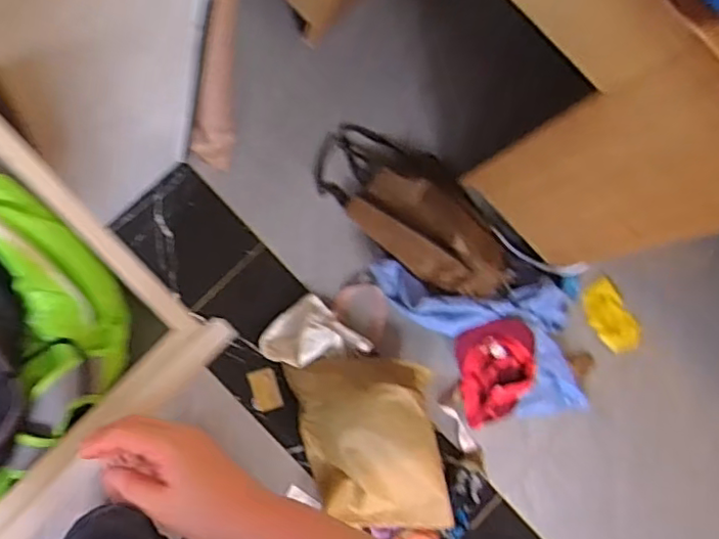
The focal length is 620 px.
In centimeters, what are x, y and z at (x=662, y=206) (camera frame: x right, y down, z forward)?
(51.1, -10.0, 125.0)

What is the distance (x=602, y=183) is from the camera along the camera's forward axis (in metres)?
1.26

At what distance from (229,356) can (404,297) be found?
1.369 ft

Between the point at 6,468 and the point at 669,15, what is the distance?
992 millimetres

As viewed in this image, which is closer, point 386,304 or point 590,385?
point 386,304

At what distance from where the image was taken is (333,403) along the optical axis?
1350 millimetres

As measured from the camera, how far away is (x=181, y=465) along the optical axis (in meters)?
0.40

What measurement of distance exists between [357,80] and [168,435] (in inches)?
48.87

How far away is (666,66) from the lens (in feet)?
3.28

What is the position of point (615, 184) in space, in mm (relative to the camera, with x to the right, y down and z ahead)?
(434, -140, 1249)

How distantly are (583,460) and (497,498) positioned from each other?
228 mm

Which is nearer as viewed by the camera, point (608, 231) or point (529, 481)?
point (608, 231)

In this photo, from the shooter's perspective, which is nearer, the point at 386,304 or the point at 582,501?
the point at 386,304

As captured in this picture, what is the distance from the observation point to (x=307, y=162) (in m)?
1.49

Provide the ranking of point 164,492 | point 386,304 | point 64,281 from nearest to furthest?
point 164,492 < point 64,281 < point 386,304

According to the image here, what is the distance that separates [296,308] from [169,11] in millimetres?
772

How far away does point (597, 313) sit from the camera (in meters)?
1.74

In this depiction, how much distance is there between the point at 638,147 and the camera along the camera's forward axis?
1139mm

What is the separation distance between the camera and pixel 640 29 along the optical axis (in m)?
1.00

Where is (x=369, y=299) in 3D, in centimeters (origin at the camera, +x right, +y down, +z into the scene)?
(1.2, 7.4, 146.3)

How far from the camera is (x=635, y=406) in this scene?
1659 mm

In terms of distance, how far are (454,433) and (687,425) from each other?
65.1 centimetres

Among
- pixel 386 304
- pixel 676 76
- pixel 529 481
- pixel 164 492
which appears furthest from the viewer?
pixel 529 481
